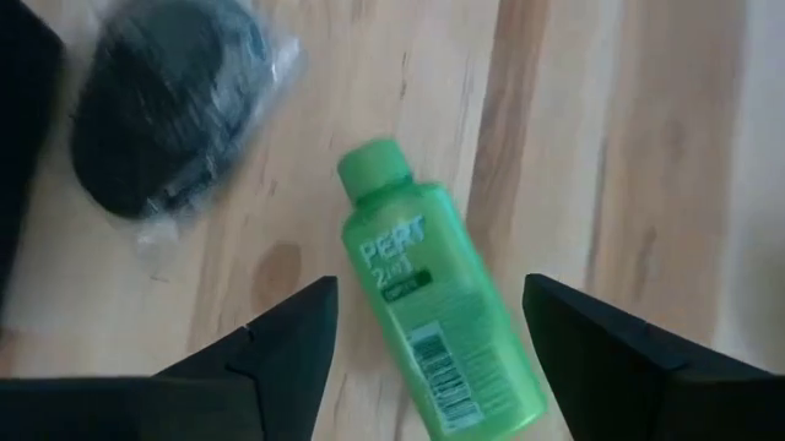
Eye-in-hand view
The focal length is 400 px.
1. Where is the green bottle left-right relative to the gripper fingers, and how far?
left by 0.002 m
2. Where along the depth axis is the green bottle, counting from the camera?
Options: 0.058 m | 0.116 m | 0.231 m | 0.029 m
0.116 m
